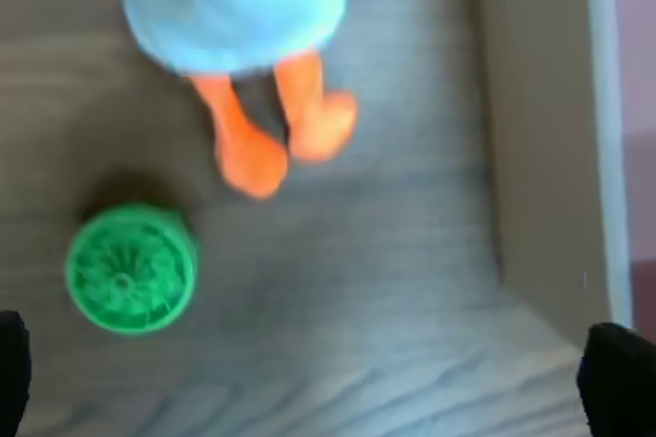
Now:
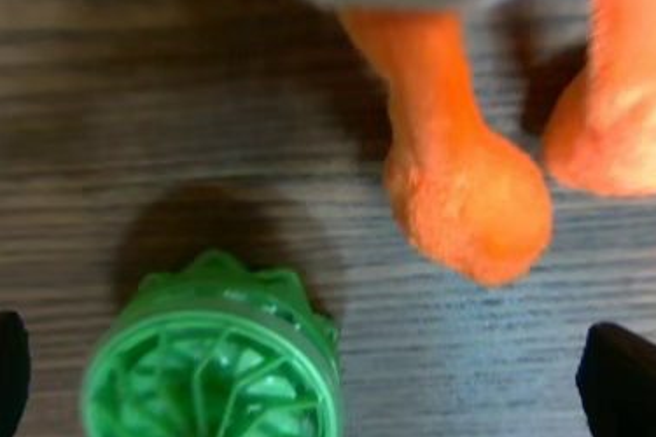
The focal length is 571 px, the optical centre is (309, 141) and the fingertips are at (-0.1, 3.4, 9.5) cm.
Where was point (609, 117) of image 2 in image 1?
[293, 121]
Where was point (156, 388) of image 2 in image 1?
[104, 253]
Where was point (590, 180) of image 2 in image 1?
[299, 150]
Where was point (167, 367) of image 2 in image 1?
[111, 244]
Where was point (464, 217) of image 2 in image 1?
[243, 162]
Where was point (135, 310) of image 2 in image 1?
[96, 218]
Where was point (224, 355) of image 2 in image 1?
[137, 236]
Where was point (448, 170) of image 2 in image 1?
[234, 142]
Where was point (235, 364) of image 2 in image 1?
[143, 239]
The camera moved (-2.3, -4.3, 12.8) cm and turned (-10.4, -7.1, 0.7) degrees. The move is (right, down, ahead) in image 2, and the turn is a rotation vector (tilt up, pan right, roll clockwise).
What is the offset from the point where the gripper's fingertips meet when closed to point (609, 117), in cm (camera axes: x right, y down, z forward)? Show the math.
In image 1: (293, 121)
Lens distortion: small
Without the rotation = (293, 121) rotated by (10.4, 7.1, -0.7) degrees = (364, 15)
Shift in x = 364 - 609 = -245 px
Pixels from centre = 364 - 309 = 55 px
Depth = (focal length * move right - pixels from centre * move ahead) / shift = (571 * (-2.3) - 55 * 12.8) / (-245) = (-1313.3 - 704) / (-245) = -2017.3 / (-245) = 8.2 cm
Right of the camera = (x - centre x) * depth / focal length = (609 - 309) * 8.2 / 571 = 4.3 cm
Down from the camera = (y - centre y) * depth / focal length = (117 - 141) * 8.2 / 571 = -0.3 cm
Offset = (right, down, depth) - fingertips = (4.3, -0.3, 8.2) - (-0.1, 3.4, 9.5) = (4.4, -3.7, -1.3) cm
Is that point where the fingertips would close? no
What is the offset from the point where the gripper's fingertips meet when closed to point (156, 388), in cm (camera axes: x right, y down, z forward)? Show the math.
In image 1: (104, 253)
Lens distortion: small
Without the rotation = (104, 253) rotated by (10.4, 7.1, -0.7) degrees = (185, 148)
Shift in y = 148 - 388 = -240 px
Pixels from centre = 148 - 141 = 7 px
Depth = (focal length * move down - pixels from centre * move ahead) / shift = (571 * (-4.3) - 7 * 12.8) / (-240) = (-2455.3 - 89.6) / (-240) = -2544.9 / (-240) = 10.6 cm
Right of the camera = (x - centre x) * depth / focal length = (156 - 309) * 10.6 / 571 = -2.8 cm
Down from the camera = (y - centre y) * depth / focal length = (388 - 141) * 10.6 / 571 = 4.6 cm
Offset = (right, down, depth) - fingertips = (-2.8, 4.6, 10.6) - (-0.1, 3.4, 9.5) = (-2.7, 1.2, 1.1) cm
Is that point where the fingertips would close? maybe
